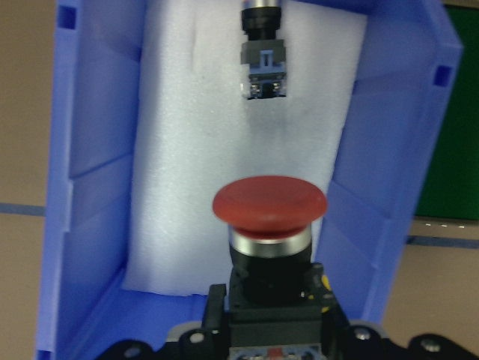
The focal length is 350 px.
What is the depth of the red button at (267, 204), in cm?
15.0
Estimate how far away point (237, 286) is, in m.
0.146
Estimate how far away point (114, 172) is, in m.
0.252
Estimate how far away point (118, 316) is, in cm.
27.6
